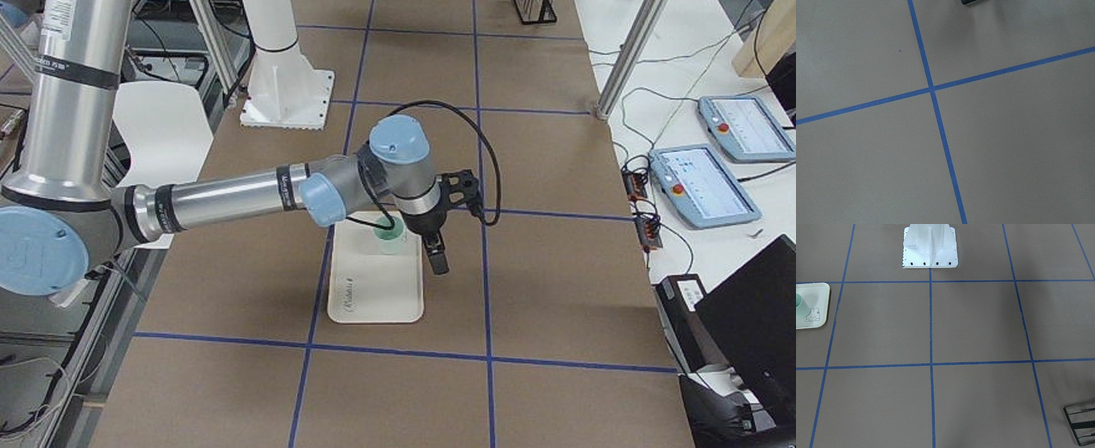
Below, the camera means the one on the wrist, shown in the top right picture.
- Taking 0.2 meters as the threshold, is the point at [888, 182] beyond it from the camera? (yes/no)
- yes
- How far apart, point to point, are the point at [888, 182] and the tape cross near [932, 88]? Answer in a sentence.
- The direct distance between the point at [888, 182] and the tape cross near [932, 88] works out to 0.209 meters.
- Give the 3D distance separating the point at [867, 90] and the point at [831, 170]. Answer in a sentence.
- The vector from the point at [867, 90] to the point at [831, 170] has a length of 0.176 meters.
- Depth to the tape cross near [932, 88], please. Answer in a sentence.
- In this image, the depth of the tape cross near [932, 88] is roughly 0.438 meters.
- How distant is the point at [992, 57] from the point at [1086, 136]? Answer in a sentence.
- The actual distance between the point at [1086, 136] and the point at [992, 57] is close to 0.247 meters.
